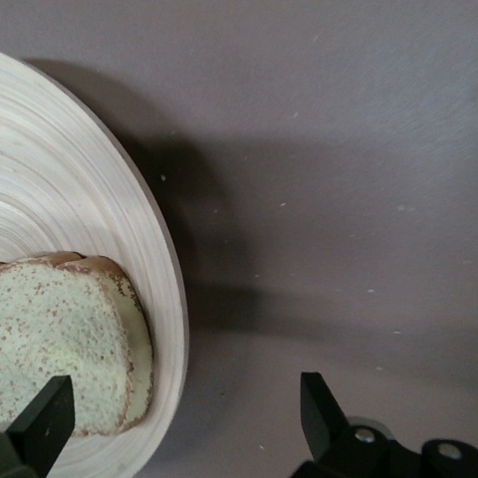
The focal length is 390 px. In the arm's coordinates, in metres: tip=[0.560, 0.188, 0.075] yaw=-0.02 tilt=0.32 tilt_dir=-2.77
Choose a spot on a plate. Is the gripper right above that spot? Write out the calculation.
Plate: pixel (7, 171)
Where the gripper would land: (229, 309)
Offset right in the picture ≈ -0.131 m
Offset up in the picture ≈ 0.084 m
Picture right, in the arm's axes = (cos(yaw), sin(yaw)) = (cos(-0.02), sin(-0.02)) = (1.000, -0.020)
Picture up, in the arm's axes = (-sin(yaw), cos(yaw)) = (0.020, 1.000)
Move = offset right × picture right + offset up × picture up = -0.131 × (1.000, -0.020) + 0.084 × (0.020, 1.000) = (-0.129, 0.087) m
New position = tip + move = (0.560, 0.188) + (-0.129, 0.087) = (0.431, 0.275) m
Length of the move = √((-0.129)² + 0.087²) = 0.156 m
Lined up (within 0.02 m)? 0.156 ≥ 0.02, so no
